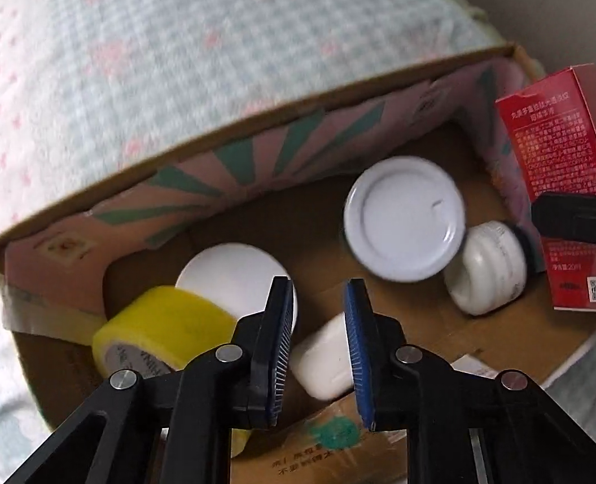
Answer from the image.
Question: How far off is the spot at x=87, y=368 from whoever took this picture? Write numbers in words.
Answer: One hundred sixty-four millimetres

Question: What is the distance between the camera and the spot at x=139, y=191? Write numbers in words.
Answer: One hundred forty-eight millimetres

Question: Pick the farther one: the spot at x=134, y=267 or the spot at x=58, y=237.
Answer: The spot at x=134, y=267

